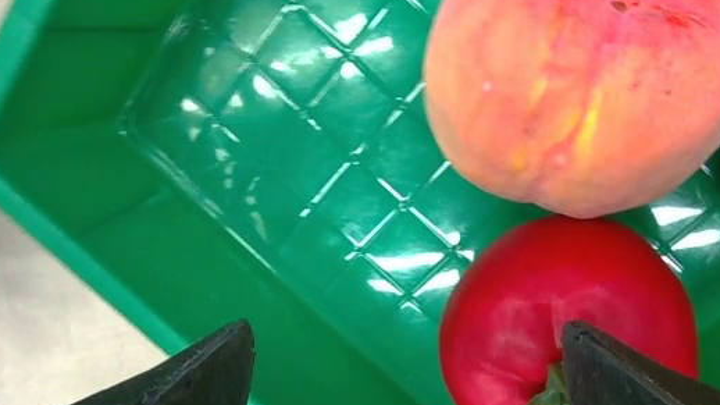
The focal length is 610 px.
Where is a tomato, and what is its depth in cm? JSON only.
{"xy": [567, 276], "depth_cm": 16.2}
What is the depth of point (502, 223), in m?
0.221
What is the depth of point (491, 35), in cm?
13.2
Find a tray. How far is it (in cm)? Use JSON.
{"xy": [93, 125], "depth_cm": 22.7}
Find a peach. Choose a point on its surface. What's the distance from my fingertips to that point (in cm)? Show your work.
Where the fingertips would meet: pixel (407, 352), depth ≈ 14.8 cm
Peach: pixel (587, 54), depth ≈ 12.8 cm
Ahead = object depth − fingertip depth = 12.8 − 14.8 = -2.0 cm
Right of the fingertips ≈ 3.8 cm
Down from the fingertips ≈ -6.6 cm
Total distance = √(ahead² + right² + down²) = √((-2.0)² + 3.8² + (-6.6)²) = 7.9 cm
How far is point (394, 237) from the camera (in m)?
0.233
